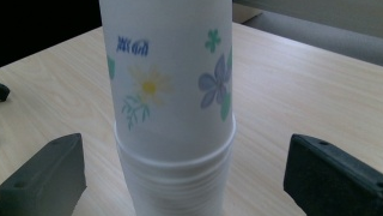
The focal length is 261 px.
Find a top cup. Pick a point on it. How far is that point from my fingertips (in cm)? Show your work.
Where the fingertips would meet: pixel (181, 147), depth ≈ 11.2 cm
Top cup: pixel (169, 66), depth ≈ 10.6 cm
Ahead = object depth - fingertip depth = 10.6 - 11.2 = -0.6 cm
Right of the fingertips ≈ -0.6 cm
Down from the fingertips ≈ -3.3 cm
Total distance = sqrt(ahead^2 + right^2 + down^2) = sqrt((-0.6)^2 + (-0.6)^2 + (-3.3)^2) = 3.4 cm
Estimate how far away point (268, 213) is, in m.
0.22
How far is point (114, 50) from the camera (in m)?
0.11
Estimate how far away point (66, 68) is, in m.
0.44
